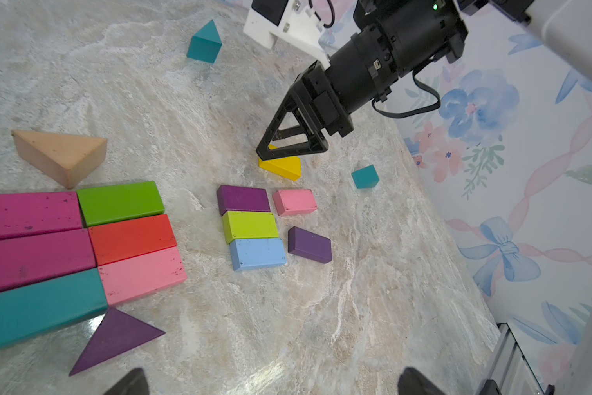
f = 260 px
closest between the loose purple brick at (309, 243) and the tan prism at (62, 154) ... The tan prism.
